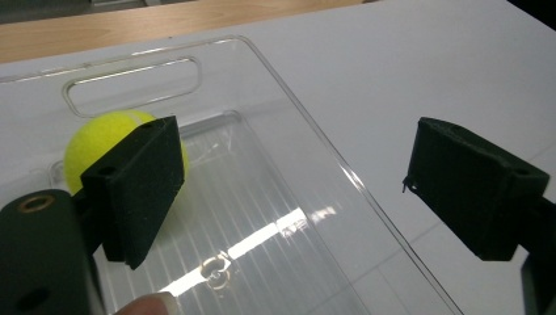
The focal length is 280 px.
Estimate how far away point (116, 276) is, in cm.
16.3
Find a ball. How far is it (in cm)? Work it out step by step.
Location: (99, 139)
Edge pixels: (64, 173), (131, 110)
Apparent size = √((131 - 64)² + (173 - 110)²) = 92 px
Physical size ≈ 5.0 cm
Depth = focal length × physical size / apparent size = 280 × 5.0 / 92 = 15.2 cm
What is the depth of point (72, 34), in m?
0.319
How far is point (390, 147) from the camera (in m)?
0.265
